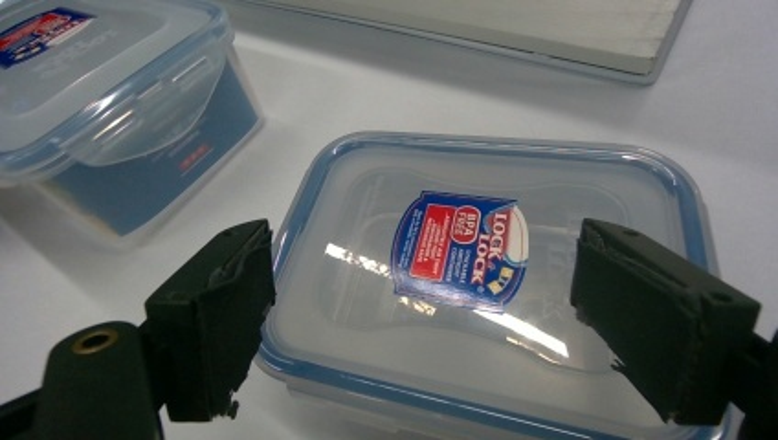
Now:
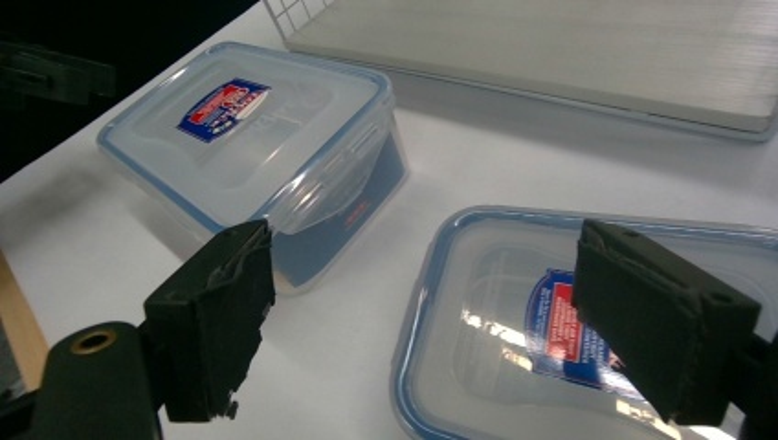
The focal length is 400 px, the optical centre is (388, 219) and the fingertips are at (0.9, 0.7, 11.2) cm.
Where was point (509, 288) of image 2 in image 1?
[381, 214]
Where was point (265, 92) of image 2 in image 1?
[87, 20]
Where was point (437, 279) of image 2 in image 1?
[308, 212]
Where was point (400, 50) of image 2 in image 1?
out of view
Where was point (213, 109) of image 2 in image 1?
[23, 35]
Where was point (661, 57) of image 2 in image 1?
[561, 1]
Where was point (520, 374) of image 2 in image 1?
[382, 298]
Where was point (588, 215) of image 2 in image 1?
[472, 138]
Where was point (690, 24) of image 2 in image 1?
out of view
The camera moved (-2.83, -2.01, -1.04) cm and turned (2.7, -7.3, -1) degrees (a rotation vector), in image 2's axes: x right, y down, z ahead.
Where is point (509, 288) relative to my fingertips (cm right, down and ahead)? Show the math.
In image 1: (381, 214)
Lens distortion: small
Without the rotation = (381, 214) rotated by (-2.7, 7.3, 1) degrees = (432, 233)
Parallax in x = 432 - 509 = -77 px
Pixels from centre = 432 - 388 = 44 px
Depth = (focal length × move right - pixels from centre × move ahead) / parallax = (400 × (-2.83) - 44 × (-1.04)) / (-77) = (-1132 - (-45.76)) / (-77) = -1086.24 / (-77) = 14.1 cm
Right of the camera = (x - centre x) × depth / focal length = (509 - 388) × 14.1 / 400 = 4.3 cm
Down from the camera = (y - centre y) × depth / focal length = (288 - 219) × 14.1 / 400 = 2.4 cm
From the fingertips = (right, down, depth) - fingertips = (4.3, 2.4, 14.1) - (0.9, 0.7, 11.2) = (3.4, 1.7, 2.9) cm
If I closed now, would that point be between the fingertips? no
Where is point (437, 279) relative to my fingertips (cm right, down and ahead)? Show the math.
In image 1: (308, 212)
Lens distortion: small
Without the rotation = (308, 212) rotated by (-2.7, 7.3, 1) degrees = (360, 230)
Parallax in x = 360 - 437 = -77 px
Pixels from centre = 360 - 388 = -28 px
Depth = (focal length × move right - pixels from centre × move ahead) / parallax = (400 × (-2.83) - (-28) × (-1.04)) / (-77) = (-1132 - 29.12) / (-77) = -1161.12 / (-77) = 15.1 cm
Right of the camera = (x - centre x) × depth / focal length = (437 - 388) × 15.1 / 400 = 1.8 cm
Down from the camera = (y - centre y) × depth / focal length = (279 - 219) × 15.1 / 400 = 2.3 cm
From the fingertips = (right, down, depth) - fingertips = (1.8, 2.3, 15.1) - (0.9, 0.7, 11.2) = (0.9, 1.6, 3.9) cm
If I closed now, would that point be between the fingertips? no
